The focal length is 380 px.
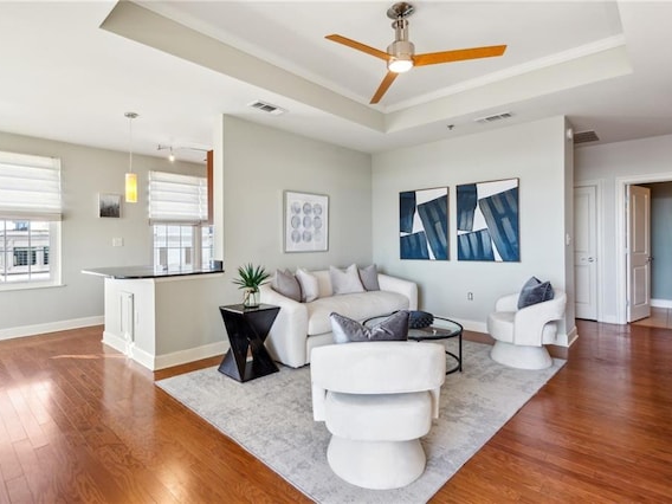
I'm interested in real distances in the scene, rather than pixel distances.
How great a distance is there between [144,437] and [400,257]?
4.22 metres

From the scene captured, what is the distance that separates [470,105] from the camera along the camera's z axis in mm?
4175

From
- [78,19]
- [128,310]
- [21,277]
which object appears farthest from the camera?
[21,277]

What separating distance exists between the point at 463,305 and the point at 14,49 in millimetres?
5295

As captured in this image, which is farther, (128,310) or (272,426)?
(128,310)

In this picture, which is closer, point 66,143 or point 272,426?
point 272,426

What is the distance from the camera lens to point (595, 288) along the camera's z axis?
5.61 m

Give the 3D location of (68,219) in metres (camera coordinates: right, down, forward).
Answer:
(-3.81, -0.46, 5.30)

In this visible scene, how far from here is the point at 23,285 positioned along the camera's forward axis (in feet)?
16.3

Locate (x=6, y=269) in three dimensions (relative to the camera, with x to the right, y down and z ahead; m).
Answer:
(-4.36, 0.23, 4.94)

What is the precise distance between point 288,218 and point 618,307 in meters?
4.85

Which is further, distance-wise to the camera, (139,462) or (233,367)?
(233,367)

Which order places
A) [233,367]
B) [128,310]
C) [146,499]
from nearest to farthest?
[146,499]
[233,367]
[128,310]

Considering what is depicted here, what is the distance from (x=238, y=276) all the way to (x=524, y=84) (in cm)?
366

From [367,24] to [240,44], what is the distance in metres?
1.10

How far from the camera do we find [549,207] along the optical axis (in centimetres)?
443

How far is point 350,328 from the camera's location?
6.65ft

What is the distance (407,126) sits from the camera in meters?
4.74

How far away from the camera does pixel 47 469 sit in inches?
81.6

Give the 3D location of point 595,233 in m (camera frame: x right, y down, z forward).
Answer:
(3.83, -0.27, 5.58)

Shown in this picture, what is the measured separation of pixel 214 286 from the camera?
13.7 ft

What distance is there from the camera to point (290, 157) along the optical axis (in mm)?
4940

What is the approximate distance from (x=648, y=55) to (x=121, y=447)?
460 centimetres
